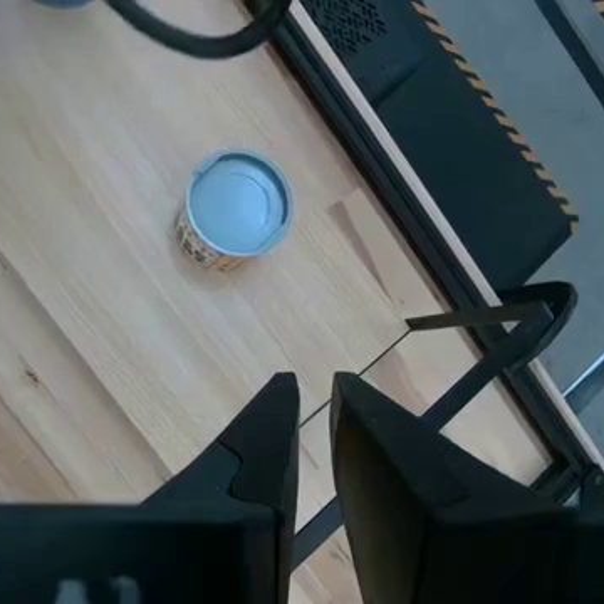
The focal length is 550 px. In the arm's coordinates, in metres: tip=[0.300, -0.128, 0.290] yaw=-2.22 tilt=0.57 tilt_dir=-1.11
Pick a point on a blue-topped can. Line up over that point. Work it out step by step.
Blue-topped can: at (235, 205)
Spot straight below the gripper: (171, 390)
Error right in the picture ~ 0.029 m
Error up in the picture ~ 0.109 m
Picture right, in the arm's axes = (cos(yaw), sin(yaw)) = (cos(-2.22), sin(-2.22)) = (-0.605, -0.797)
Picture up, in the arm's axes = (-sin(yaw), cos(yaw)) = (0.797, -0.605)
Move = error right * picture right + error up * picture up = 0.029 * (-0.605, -0.797) + 0.109 * (0.797, -0.605) = (0.069, -0.089) m
New position = tip + move = (0.300, -0.128) + (0.069, -0.089) = (0.369, -0.217) m
Distance to move = sqrt(0.069**2 + (-0.089)**2) = 0.113 m
Lined up already (within 0.02 m)? 0.113 >= 0.02, so no
